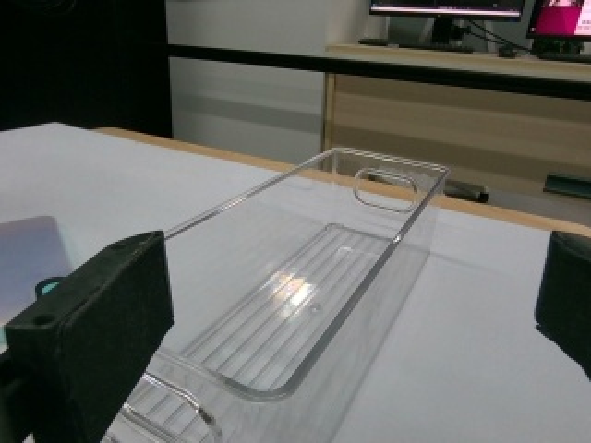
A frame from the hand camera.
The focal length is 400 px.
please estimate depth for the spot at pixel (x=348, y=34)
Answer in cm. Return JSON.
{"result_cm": 159.9}
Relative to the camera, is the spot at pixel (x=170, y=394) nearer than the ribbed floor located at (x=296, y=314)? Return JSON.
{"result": true}
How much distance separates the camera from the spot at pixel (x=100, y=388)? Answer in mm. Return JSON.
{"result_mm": 69}
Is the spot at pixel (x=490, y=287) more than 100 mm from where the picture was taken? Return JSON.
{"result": true}
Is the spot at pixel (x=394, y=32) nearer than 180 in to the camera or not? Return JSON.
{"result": true}
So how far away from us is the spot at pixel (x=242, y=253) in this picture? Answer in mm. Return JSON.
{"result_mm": 253}
